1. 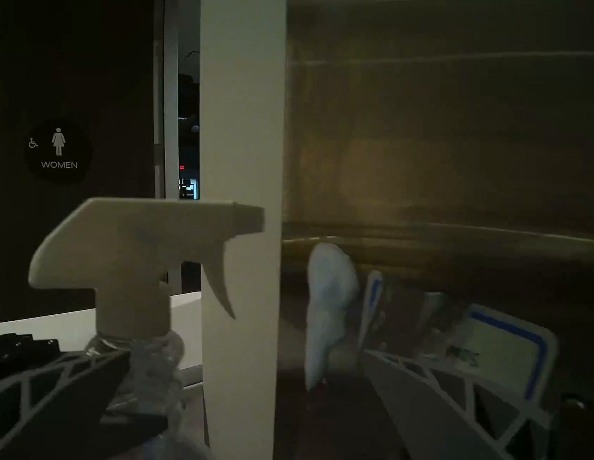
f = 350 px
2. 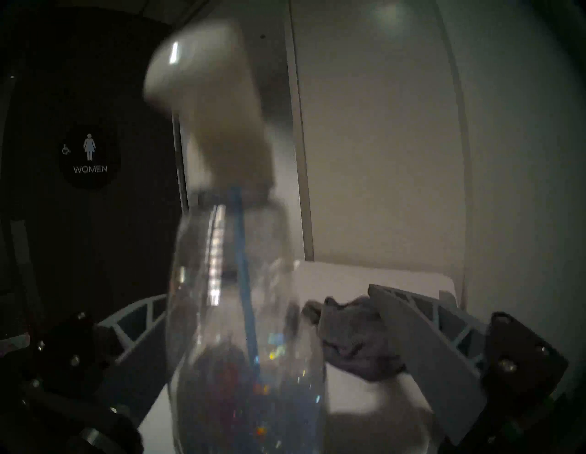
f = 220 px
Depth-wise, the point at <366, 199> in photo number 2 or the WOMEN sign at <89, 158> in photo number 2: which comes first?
the point at <366, 199> in photo number 2
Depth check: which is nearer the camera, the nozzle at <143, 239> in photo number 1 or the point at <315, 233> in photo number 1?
the nozzle at <143, 239> in photo number 1
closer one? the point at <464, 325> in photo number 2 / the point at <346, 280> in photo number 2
the point at <464, 325> in photo number 2
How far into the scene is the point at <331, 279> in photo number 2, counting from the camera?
56.7 cm
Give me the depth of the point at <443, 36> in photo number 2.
41.9 cm
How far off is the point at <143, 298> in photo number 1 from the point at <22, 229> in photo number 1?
165.1 cm
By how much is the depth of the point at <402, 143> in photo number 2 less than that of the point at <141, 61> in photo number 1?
107.9 cm
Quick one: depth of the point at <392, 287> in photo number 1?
16.2 cm
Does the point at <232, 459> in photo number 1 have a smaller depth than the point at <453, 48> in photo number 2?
no
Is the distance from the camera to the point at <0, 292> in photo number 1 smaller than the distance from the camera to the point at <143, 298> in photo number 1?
no
